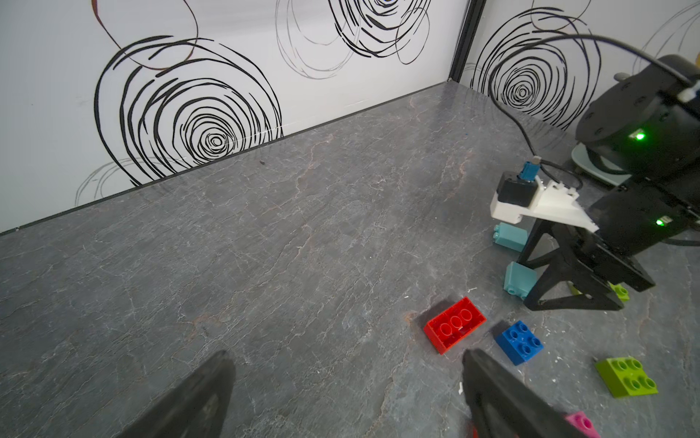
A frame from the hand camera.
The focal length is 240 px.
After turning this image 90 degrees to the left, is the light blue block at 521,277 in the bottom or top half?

top

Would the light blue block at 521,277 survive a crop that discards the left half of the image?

yes

